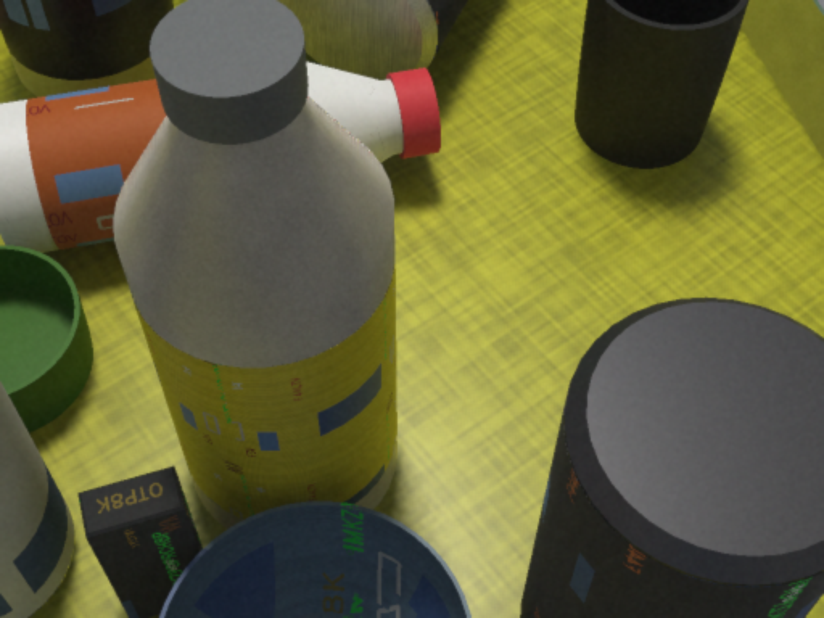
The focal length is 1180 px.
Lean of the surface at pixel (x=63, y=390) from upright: 3 deg
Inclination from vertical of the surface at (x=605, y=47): 1 deg
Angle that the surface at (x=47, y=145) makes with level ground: 23 deg
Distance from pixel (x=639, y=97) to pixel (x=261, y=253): 8 inches
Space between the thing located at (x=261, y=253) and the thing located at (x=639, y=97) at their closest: 5 inches
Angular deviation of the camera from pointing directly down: 35 deg
